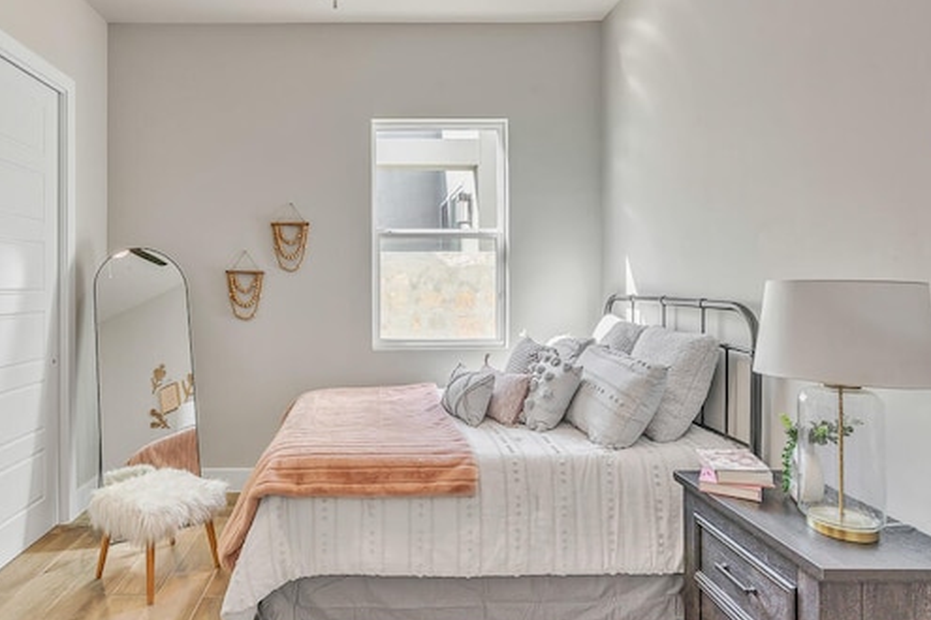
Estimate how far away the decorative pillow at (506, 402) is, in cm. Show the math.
Edges: (514, 373), (503, 425)
Physical span: about 23.9 cm
Apparent span = sqrt((514 - 503)^2 + (425 - 373)^2) = 53 px
Focal length: about 640 px
Depth = focal length * physical span / apparent span = 640 * 23.9 / 53 = 288.6 cm
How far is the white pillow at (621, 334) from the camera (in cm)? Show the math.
Edges: (596, 325), (637, 341)
Physical span: about 21.4 cm
Apparent span = sqrt((637 - 596)^2 + (341 - 325)^2) = 44 px
Depth = focal length * physical span / apparent span = 640 * 21.4 / 44 = 311.3 cm
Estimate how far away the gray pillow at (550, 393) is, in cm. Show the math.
Edges: (557, 355), (536, 431)
Physical span: about 33.8 cm
Apparent span = sqrt((557 - 536)^2 + (431 - 355)^2) = 79 px
Depth = focal length * physical span / apparent span = 640 * 33.8 / 79 = 273.8 cm
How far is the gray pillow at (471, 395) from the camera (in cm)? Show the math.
Edges: (486, 368), (468, 425)
Physical span: about 27.4 cm
Apparent span = sqrt((486 - 468)^2 + (425 - 368)^2) = 60 px
Depth = focal length * physical span / apparent span = 640 * 27.4 / 60 = 292.3 cm
